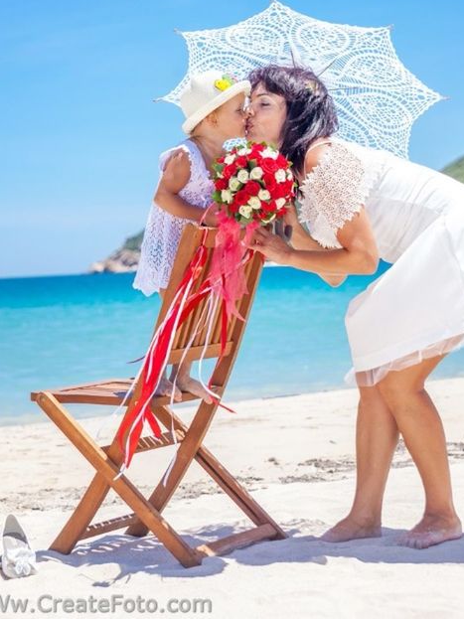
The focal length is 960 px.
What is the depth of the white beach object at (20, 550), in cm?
340.8
